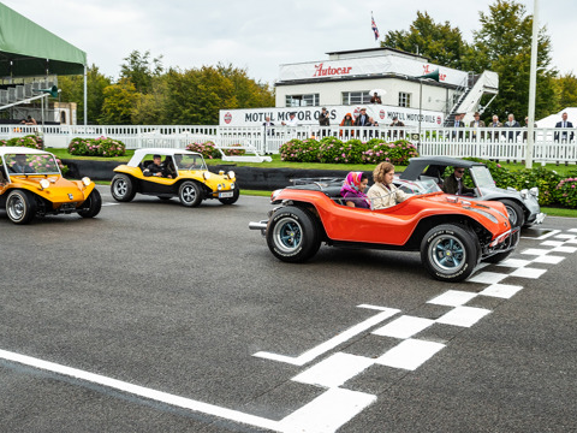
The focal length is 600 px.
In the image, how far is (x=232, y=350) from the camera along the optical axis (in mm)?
4658

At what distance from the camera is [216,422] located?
3436 mm

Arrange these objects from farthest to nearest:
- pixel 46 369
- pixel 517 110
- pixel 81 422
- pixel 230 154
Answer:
pixel 517 110
pixel 230 154
pixel 46 369
pixel 81 422

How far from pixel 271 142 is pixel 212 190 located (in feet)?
40.3

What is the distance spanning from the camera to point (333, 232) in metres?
7.83

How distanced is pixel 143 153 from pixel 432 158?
27.1ft

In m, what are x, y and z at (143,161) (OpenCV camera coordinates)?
(-3.80, -1.44, 16.00)

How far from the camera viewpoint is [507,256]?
27.7 ft

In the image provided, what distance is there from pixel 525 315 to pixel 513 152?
16.8 m

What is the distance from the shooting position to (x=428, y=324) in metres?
5.35

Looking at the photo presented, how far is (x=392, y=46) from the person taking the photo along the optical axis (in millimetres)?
73498

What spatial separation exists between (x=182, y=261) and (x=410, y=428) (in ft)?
17.8

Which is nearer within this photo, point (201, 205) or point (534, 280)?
point (534, 280)

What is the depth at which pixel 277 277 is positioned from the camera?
7310mm

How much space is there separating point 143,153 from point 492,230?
10896mm

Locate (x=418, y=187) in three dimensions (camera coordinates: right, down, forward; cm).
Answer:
(174, -39, 789)

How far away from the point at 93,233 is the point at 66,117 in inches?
2165

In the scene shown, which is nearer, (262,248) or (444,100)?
(262,248)

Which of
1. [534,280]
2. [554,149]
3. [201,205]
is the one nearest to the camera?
[534,280]

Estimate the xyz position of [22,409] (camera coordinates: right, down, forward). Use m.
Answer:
(-1.58, 1.15, 3.67)

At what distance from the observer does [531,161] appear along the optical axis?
62.6ft

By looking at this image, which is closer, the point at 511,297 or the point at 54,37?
the point at 511,297

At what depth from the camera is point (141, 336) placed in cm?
505
